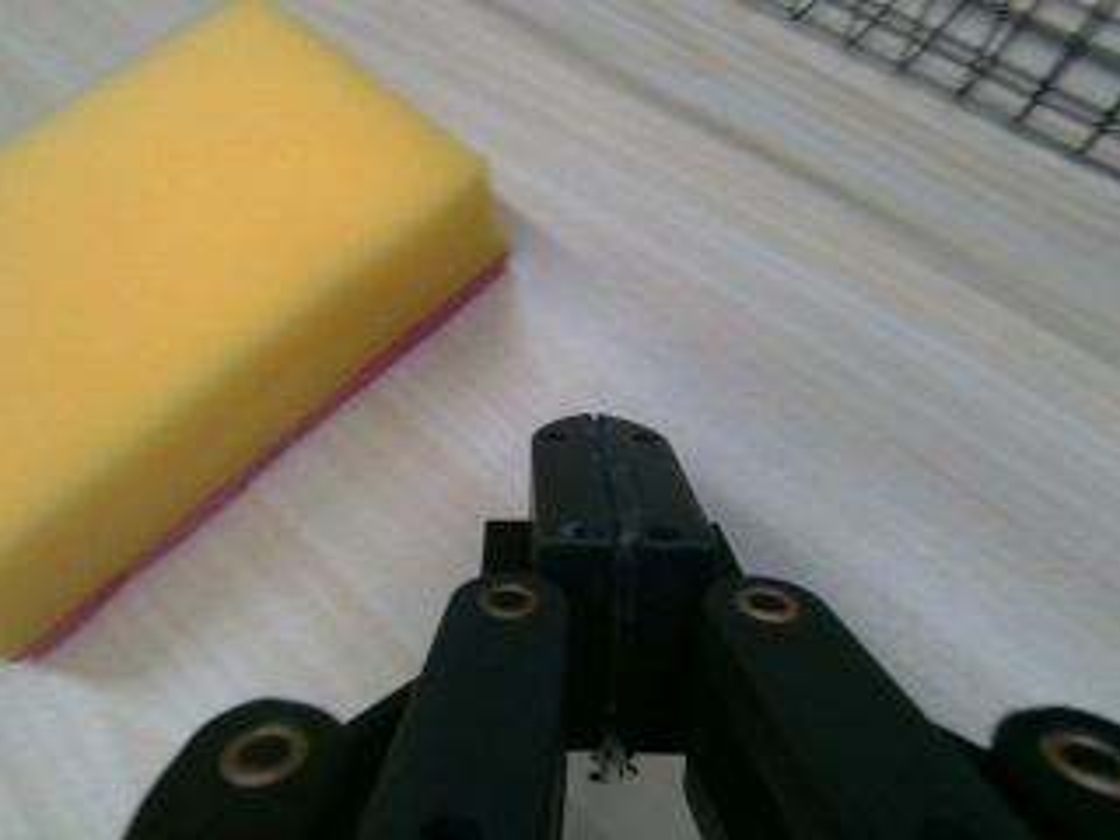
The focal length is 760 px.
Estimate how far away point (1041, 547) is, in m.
0.12
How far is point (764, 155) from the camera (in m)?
0.16
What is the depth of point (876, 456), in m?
0.13
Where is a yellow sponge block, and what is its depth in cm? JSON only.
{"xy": [68, 341], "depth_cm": 11.7}
